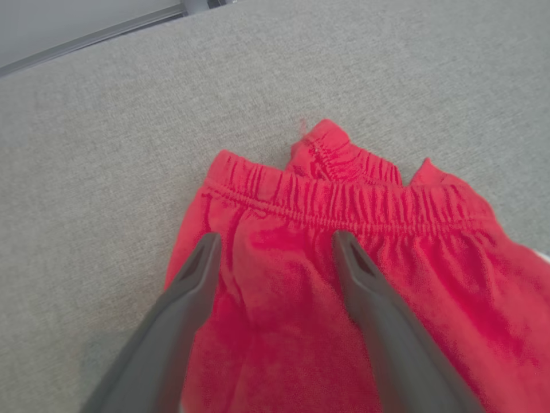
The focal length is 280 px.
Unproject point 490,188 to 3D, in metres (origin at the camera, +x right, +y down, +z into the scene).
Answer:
(0.138, -0.012, 0.173)

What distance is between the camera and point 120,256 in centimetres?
13.6

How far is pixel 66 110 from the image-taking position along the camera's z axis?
0.516 feet

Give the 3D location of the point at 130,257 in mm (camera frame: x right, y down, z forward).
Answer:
(-70, 25, 137)

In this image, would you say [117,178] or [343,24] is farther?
[343,24]

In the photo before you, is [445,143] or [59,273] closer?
[59,273]

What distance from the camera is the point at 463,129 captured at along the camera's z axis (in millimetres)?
181

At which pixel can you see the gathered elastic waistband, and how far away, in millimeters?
(341, 198), 127 millimeters

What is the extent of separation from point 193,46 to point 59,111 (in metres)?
0.086

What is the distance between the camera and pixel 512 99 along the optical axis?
19.5 cm

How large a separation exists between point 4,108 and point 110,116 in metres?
0.061

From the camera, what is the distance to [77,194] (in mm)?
143

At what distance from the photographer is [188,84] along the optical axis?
167 millimetres

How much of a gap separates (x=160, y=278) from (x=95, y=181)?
61 mm

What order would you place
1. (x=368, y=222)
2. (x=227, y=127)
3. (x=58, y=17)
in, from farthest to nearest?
(x=58, y=17)
(x=227, y=127)
(x=368, y=222)

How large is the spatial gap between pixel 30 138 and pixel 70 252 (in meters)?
0.069

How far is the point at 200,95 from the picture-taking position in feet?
0.543

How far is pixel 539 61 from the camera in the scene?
0.210 m
